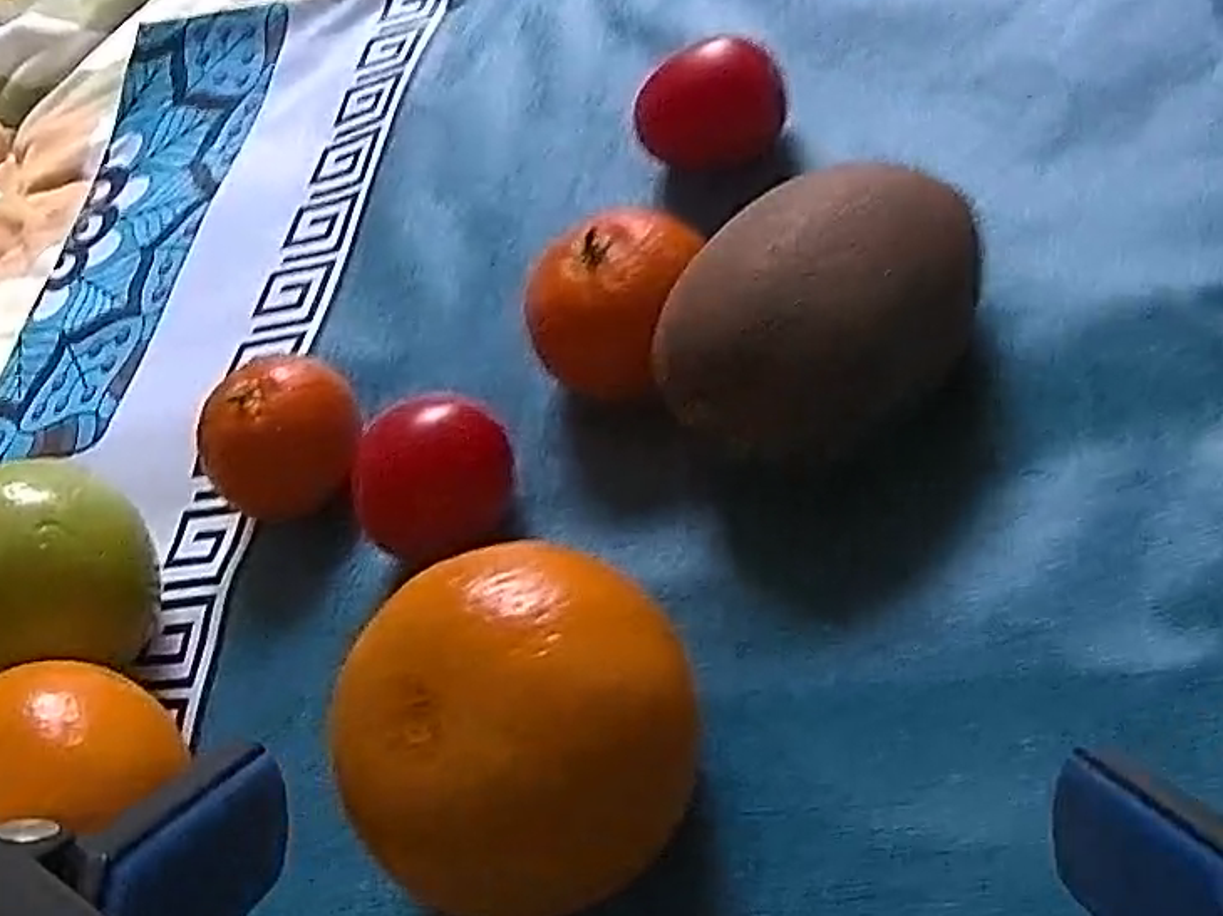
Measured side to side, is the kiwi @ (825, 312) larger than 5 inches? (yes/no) No
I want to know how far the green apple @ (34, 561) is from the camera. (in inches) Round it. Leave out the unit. 9
